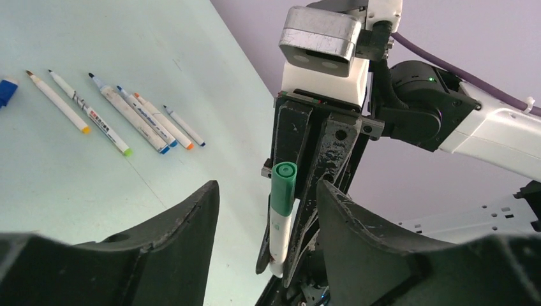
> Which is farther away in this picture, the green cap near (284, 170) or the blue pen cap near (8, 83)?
the blue pen cap
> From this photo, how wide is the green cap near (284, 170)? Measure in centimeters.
1.1 centimeters
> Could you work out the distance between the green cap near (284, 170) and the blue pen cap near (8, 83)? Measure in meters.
0.324 meters
